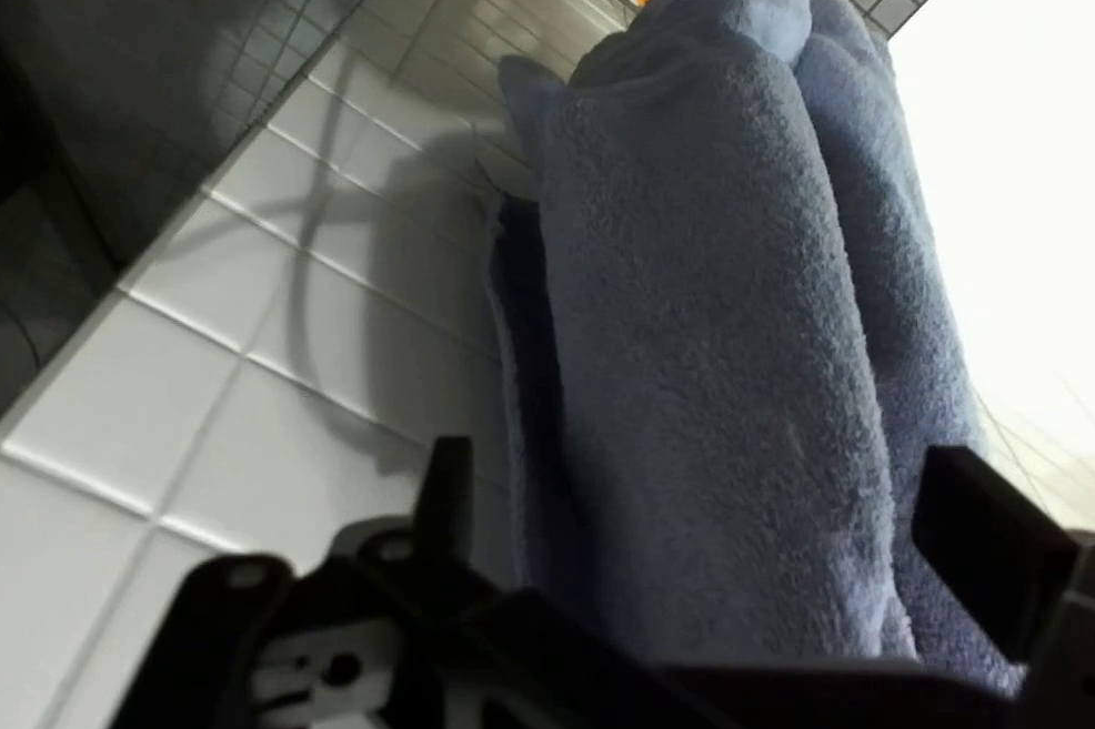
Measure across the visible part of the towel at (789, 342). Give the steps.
True size ≈ 17.4 cm
Opposite edges: (505, 385), (951, 318)
Size in the image = √((951 − 505)² + (385 − 318)²) = 451 px
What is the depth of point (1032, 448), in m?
0.890
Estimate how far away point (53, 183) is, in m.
1.284
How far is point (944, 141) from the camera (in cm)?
126.0
